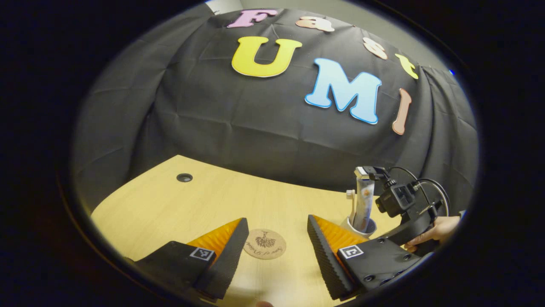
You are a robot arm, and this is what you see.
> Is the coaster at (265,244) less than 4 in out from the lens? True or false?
false
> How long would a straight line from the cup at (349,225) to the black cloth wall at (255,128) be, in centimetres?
61.6 cm
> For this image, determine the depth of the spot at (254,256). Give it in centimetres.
21.1 cm
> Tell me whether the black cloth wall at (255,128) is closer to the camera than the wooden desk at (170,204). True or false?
false
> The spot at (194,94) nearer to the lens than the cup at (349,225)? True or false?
false
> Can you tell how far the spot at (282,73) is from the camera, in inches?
23.5 in
